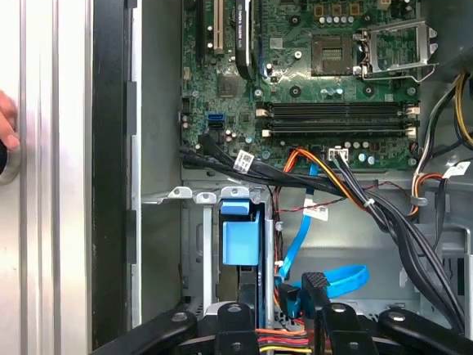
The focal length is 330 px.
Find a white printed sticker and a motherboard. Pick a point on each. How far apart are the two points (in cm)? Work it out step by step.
White printed sticker: pixel (243, 160), depth ~ 26.8 cm
Motherboard: pixel (304, 56), depth ~ 33.7 cm
Offset in the image plane ~ 12.4 cm
Depth offset = 33.7 - 26.8 = 6.9 cm
Distance = sqrt(offset in the image plane**2 + depth offset**2) = sqrt(12.4**2 + 6.9**2) = 14.2 cm
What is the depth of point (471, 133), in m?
0.331
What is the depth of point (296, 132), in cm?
32.4
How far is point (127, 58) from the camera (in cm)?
19.1
